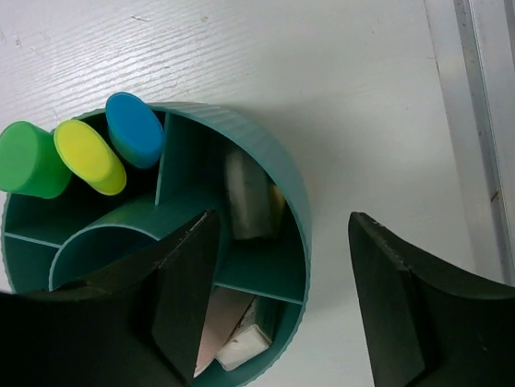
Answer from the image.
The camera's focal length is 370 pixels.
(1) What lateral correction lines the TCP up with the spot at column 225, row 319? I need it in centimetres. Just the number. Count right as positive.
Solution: -2.8
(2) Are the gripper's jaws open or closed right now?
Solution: The gripper is open, with a clear gap between its two dark fingers.
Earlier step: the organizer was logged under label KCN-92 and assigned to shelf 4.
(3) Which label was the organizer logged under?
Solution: KCN-92
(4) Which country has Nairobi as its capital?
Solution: Kenya
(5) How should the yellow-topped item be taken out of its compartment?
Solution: Grip its top and lift straight up
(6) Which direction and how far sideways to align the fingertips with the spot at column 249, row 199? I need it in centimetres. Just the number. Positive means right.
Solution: -1.7
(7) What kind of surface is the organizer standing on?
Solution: It is standing on a smooth, pale grey or white surface.
